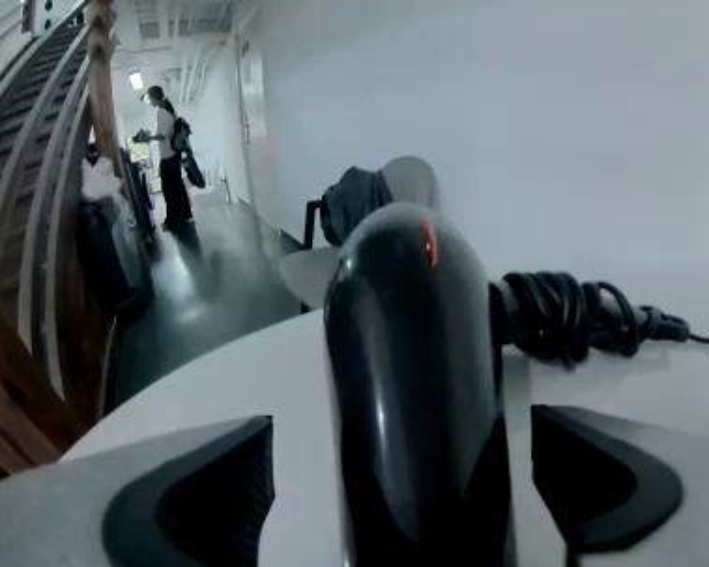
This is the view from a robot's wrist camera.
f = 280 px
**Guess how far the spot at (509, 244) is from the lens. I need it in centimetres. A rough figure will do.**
76 centimetres.

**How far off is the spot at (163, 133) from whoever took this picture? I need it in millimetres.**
2617 millimetres.

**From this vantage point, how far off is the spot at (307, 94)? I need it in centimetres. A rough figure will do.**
150 centimetres.

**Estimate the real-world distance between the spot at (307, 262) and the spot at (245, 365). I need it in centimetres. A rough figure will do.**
89 centimetres.

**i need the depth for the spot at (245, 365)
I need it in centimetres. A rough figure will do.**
20 centimetres.

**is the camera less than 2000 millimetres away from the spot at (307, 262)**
Yes.

